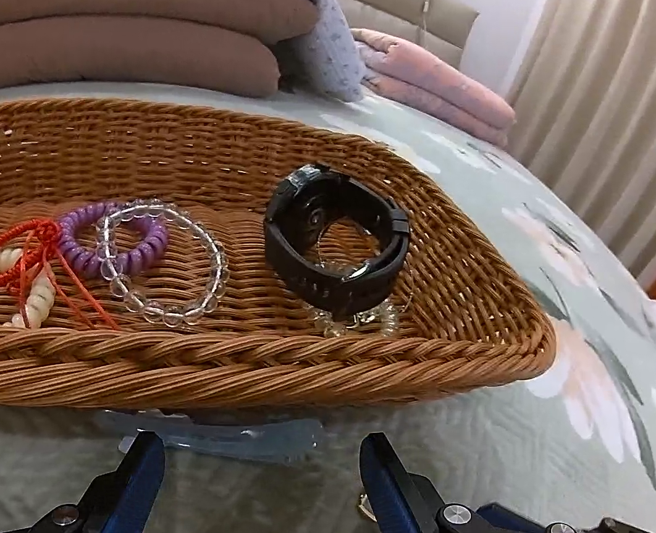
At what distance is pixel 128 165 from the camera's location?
194mm

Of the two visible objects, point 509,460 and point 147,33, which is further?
point 147,33

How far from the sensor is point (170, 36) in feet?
1.46

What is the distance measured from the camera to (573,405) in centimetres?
22.9

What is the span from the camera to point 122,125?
7.32 inches

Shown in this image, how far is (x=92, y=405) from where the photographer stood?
60 millimetres

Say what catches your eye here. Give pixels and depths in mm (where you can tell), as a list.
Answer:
- clear blue hair clip (236, 442)
- black watch (335, 244): 230 mm
- wicker basket (181, 367): 70 mm
- clear bead bracelet (162, 262)
- red cord bracelet (8, 259)

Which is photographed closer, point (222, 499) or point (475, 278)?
point (222, 499)

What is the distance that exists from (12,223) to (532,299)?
26.0cm

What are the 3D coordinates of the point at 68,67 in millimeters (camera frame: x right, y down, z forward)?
(-340, -307, 395)

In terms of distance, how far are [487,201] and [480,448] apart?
45.3 centimetres

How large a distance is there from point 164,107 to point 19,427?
18.0 centimetres

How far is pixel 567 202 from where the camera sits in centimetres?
163.4

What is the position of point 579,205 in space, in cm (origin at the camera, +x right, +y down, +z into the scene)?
(124.0, -35.8, 157.1)

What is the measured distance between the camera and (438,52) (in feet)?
5.45

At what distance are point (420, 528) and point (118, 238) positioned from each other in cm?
15.4

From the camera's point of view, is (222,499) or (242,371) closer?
(242,371)

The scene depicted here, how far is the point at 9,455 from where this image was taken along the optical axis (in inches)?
3.20
